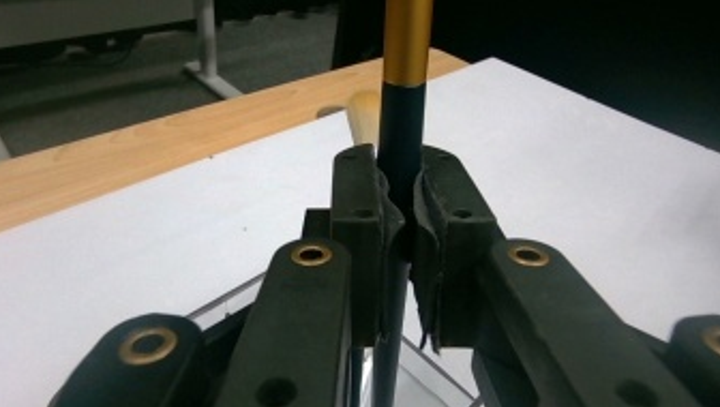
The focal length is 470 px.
> How far are the box near (431, 393) and the black handle near (399, 131) from each other?
I get 16 centimeters.
> Pixel (236, 230) closer than 51 centimeters to the lens? Answer yes or no.
Yes
> Which is farther away in this picture, the box near (431, 393) or the black handle near (399, 131)?
That's the box.
> camera to pixel (427, 386) distance pls
I'd estimate 22 centimeters.
> Checking: how far is pixel (511, 86) from my camera right now?
That's 52 centimeters.
> Taking depth into account, what's the distance between pixel (206, 1) and pixel (511, 86)?
roughly 140 centimeters
> Please determine whether pixel (504, 352) is closer to the camera than pixel (206, 1). Answer yes or no.
Yes
> Compute the depth difference, pixel (564, 54) minus pixel (515, 290).
Pixel (564, 54) sits 94 centimeters further back.
